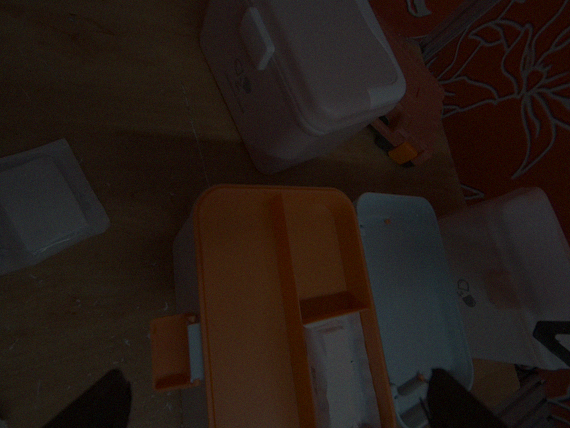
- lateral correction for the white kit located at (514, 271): right
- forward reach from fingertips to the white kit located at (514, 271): 246 millimeters
